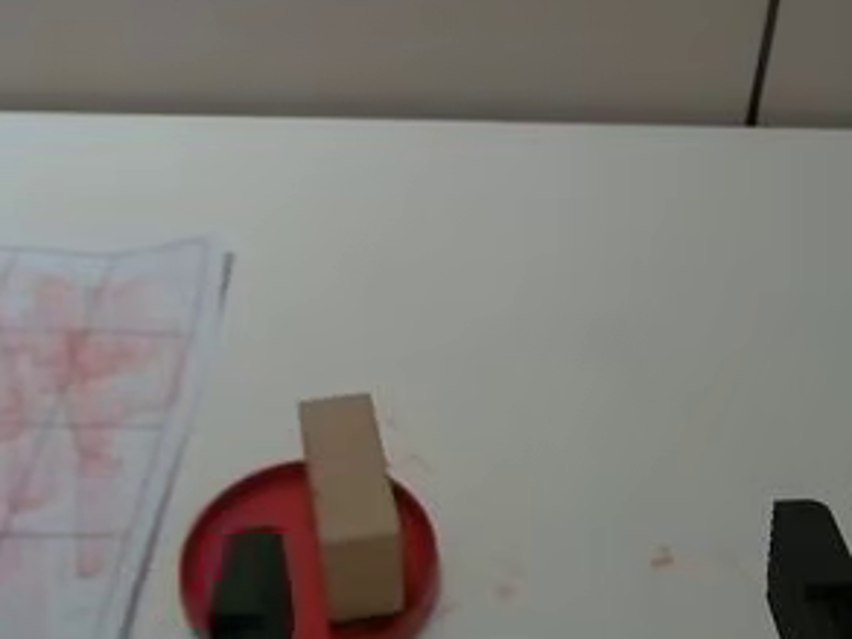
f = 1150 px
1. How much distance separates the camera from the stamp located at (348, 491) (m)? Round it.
It's roughly 0.25 m from the lens.
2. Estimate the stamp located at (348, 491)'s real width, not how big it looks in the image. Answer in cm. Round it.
I'd say 2 cm.
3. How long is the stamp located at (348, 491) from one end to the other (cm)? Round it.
Somewhere around 5 cm.
